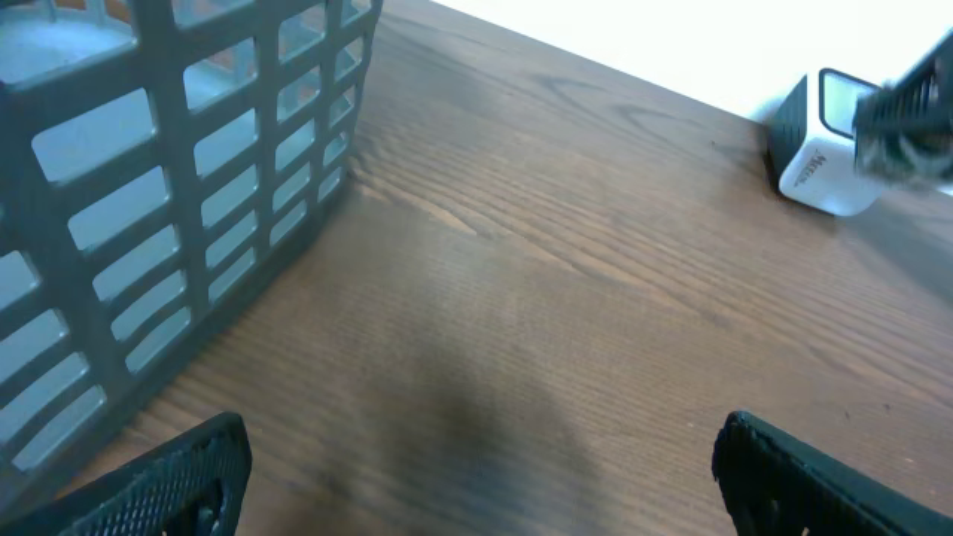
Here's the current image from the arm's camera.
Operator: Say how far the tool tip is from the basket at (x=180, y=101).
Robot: 0.108 m
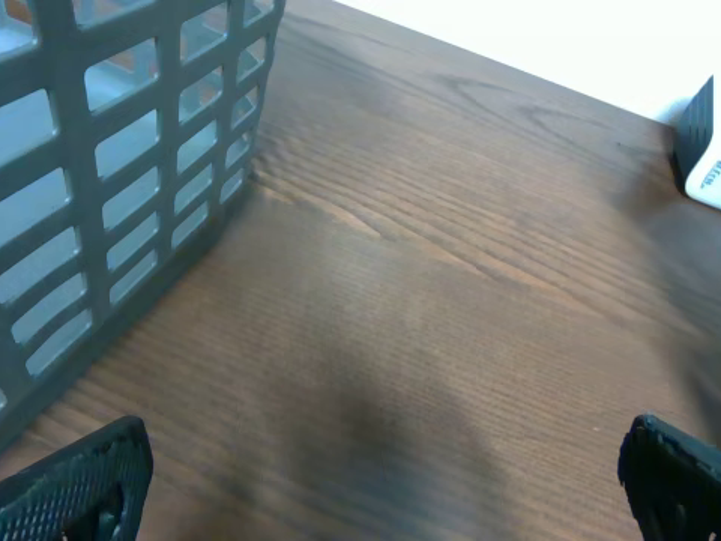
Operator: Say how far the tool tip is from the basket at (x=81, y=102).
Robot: 0.108 m
